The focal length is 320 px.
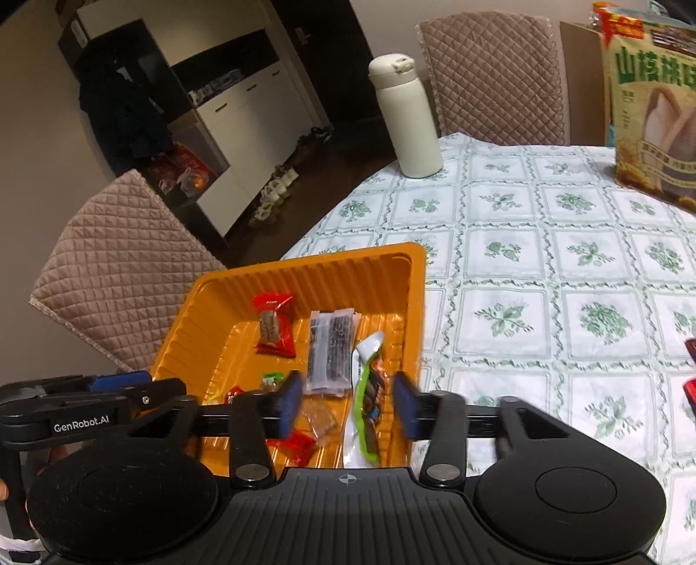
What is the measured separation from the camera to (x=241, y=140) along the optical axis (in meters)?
2.02

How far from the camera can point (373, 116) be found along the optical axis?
265.3cm

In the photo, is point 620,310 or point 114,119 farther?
point 114,119

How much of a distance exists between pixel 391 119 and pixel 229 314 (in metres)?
0.34

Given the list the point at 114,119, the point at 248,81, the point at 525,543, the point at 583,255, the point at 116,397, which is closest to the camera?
the point at 525,543

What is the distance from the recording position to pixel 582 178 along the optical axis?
0.33 m

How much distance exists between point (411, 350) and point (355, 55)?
9.515 feet

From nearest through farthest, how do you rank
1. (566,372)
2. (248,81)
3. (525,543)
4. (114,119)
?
(525,543)
(566,372)
(114,119)
(248,81)

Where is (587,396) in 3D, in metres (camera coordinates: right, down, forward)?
(0.186, 0.074, 0.194)

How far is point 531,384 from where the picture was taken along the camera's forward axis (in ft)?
0.73

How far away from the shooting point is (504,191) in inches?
14.47

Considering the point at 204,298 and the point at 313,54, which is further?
the point at 313,54

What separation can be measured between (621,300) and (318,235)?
38.1 cm

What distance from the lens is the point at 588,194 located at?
0.31 metres

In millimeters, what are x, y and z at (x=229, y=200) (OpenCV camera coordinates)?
(-786, -673, 2005)

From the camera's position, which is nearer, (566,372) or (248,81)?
(566,372)

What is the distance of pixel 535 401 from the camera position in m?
0.21

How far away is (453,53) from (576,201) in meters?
0.76

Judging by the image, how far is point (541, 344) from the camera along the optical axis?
0.24 m

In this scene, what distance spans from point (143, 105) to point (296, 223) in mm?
1283

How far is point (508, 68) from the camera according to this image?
0.71 meters

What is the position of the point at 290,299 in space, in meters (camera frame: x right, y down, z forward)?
(-0.058, -0.001, 0.328)

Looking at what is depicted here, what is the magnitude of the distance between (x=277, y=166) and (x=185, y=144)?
2.622 ft
